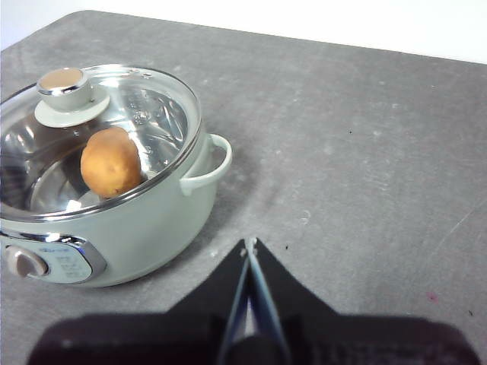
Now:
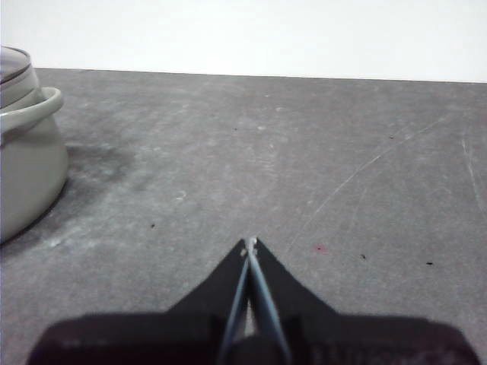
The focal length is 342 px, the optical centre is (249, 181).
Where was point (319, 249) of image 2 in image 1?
[432, 298]
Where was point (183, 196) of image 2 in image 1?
[308, 217]
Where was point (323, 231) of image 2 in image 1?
[436, 279]
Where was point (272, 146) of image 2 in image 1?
[388, 161]
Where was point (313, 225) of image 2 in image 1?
[427, 270]
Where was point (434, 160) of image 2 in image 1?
out of view
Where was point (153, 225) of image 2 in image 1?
[287, 247]
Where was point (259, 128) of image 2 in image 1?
[375, 134]
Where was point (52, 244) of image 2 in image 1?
[212, 254]
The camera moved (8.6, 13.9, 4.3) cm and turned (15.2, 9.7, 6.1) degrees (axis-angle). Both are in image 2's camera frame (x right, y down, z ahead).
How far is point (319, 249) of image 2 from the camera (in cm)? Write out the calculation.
Same point in image 1: (432, 298)
Lens distortion: small
With the camera's turn undone = (432, 298) rotated by (-15.2, -9.7, -6.1) degrees = (397, 378)
Shift in y = 378 − 249 = 129 px
Pixels from centre = 378 − 181 = 197 px
Depth = (focal length × move down − pixels from centre × move ahead) / shift = (342 × 13.9 − 197 × 4.3) / 129 = (4753.8 − 847.1) / 129 = 3906.7 / 129 = 30.3 cm
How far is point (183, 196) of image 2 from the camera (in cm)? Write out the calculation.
Same point in image 1: (308, 217)
Lens distortion: small
With the camera's turn undone = (308, 217) rotated by (-15.2, -9.7, -6.1) degrees = (260, 308)
Shift in y = 308 − 196 = 112 px
Pixels from centre = 308 − 181 = 127 px
Depth = (focal length × move down − pixels from centre × move ahead) / shift = (342 × 13.9 − 127 × 4.3) / 112 = (4753.8 − 546.1) / 112 = 4207.7 / 112 = 37.6 cm
